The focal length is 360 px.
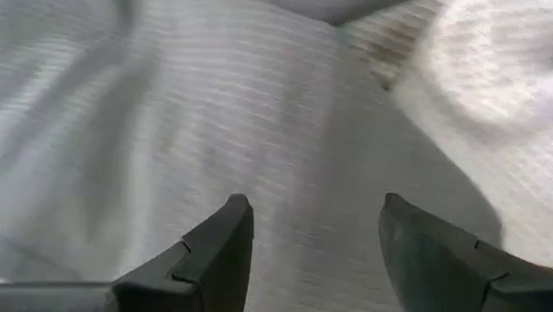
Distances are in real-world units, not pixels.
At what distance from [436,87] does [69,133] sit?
7.55 inches

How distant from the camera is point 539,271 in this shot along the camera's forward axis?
0.201 feet

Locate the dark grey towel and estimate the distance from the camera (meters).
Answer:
(258, 115), 0.140 meters

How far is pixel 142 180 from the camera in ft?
0.52

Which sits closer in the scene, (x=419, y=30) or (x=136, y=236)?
(x=136, y=236)

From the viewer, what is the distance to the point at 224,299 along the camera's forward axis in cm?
7.3

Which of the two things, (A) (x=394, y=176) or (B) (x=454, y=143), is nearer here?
(A) (x=394, y=176)

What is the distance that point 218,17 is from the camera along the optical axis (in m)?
0.16

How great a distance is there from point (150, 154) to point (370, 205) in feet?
0.32

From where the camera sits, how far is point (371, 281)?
143 millimetres

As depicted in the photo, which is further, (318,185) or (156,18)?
(156,18)

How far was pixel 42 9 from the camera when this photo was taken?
19.9 cm

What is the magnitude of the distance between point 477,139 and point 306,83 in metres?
0.12

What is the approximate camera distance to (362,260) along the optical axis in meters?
0.14

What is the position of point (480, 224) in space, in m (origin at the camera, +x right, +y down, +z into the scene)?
(0.085, 0.029, 0.147)

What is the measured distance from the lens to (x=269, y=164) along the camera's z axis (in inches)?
5.39

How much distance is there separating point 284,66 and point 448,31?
0.12m

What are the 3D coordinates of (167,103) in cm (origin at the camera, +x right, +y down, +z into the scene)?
(-5.2, -2.6, 17.3)
